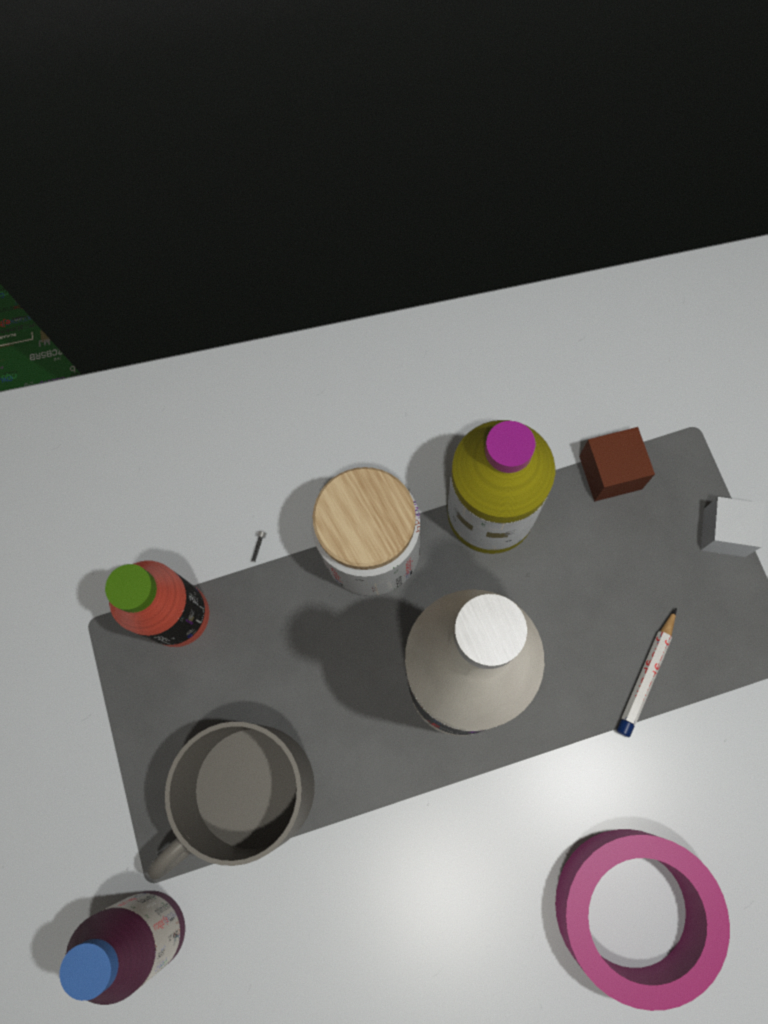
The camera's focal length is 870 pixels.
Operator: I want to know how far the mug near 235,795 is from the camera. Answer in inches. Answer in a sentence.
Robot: The estimated depth of the mug near 235,795 from the camera is 25.1 inches.
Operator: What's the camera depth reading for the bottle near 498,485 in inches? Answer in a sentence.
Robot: The bottle near 498,485 has a depth from the camera of 22.1 inches.
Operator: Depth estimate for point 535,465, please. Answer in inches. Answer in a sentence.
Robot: The z-distance from the camera to point 535,465 is 22.1 inches.
